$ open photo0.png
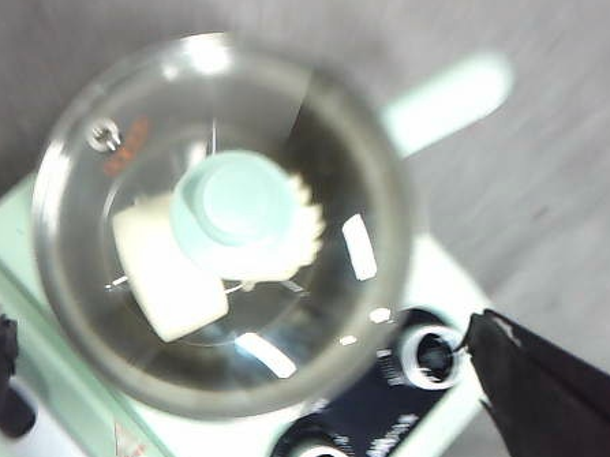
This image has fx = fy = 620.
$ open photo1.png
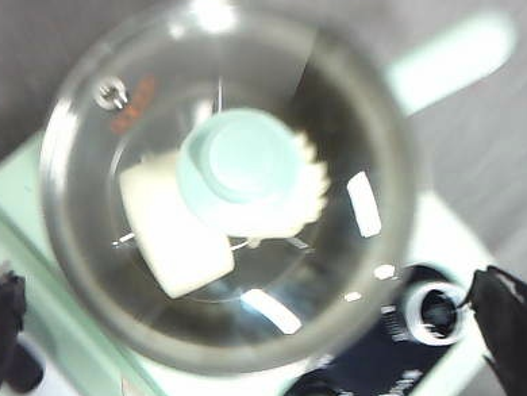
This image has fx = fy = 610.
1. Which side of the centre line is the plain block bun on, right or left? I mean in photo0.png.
left
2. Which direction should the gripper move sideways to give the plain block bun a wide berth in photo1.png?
right
